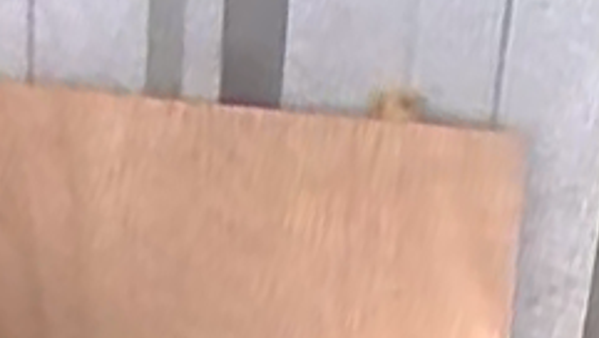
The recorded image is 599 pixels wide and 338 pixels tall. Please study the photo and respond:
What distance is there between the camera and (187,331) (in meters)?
0.680

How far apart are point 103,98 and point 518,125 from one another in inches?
8.42

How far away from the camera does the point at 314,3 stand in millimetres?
726

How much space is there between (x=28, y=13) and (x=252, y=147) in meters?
0.152

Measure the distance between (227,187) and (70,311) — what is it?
0.098 meters

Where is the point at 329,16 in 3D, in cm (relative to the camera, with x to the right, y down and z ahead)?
(1.5, -7.8, 72.4)

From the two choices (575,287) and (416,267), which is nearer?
(416,267)

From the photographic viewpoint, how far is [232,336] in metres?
0.679

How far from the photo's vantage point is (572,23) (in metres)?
0.708

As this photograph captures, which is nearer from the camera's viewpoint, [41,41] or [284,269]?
[284,269]

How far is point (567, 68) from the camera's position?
71.4 cm

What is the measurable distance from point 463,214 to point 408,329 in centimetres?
6.1

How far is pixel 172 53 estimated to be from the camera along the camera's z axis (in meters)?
0.729

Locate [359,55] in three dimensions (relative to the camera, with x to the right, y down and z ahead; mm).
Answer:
(31, -58, 724)

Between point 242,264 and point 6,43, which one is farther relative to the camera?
point 6,43

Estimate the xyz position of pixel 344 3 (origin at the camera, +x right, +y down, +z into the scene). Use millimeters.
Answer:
(23, -84, 720)

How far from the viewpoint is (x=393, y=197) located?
2.212 ft

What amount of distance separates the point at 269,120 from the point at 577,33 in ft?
0.534

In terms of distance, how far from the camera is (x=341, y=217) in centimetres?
67.9

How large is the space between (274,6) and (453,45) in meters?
0.095

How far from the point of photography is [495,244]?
2.195ft
